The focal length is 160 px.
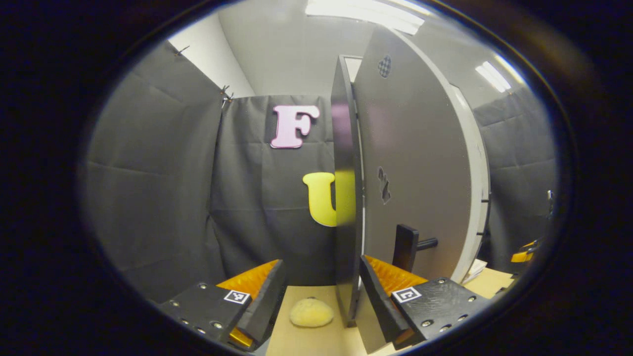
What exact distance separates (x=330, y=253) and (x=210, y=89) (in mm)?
1328

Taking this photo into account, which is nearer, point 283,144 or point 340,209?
point 340,209

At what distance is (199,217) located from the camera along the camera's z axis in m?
0.58

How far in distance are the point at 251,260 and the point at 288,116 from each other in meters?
0.96

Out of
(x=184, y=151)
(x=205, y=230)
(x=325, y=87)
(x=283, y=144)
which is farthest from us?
(x=325, y=87)

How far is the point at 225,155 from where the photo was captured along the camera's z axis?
2.504 feet

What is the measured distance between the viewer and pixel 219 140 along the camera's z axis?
2.515 feet

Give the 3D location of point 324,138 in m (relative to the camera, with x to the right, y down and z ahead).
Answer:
(0.046, -0.284, 0.903)

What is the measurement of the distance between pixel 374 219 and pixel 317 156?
25.19 inches

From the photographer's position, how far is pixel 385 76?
193 millimetres

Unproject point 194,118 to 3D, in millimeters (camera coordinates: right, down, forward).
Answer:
(-624, -361, 570)

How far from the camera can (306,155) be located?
0.87 metres

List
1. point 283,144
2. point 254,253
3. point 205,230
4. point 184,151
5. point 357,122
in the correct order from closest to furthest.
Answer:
1. point 357,122
2. point 184,151
3. point 205,230
4. point 254,253
5. point 283,144

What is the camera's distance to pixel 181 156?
506mm

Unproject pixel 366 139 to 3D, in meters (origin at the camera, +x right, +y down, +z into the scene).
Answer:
(0.111, -0.103, 0.325)

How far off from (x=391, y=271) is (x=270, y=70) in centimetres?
246.7

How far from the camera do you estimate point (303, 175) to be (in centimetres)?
84.9

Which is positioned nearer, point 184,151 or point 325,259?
point 184,151

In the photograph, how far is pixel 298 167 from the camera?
85.3 cm

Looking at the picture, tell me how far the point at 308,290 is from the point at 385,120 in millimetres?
997

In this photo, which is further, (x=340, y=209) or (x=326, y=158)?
(x=326, y=158)

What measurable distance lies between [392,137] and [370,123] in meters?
0.10

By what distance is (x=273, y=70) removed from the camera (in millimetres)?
1635
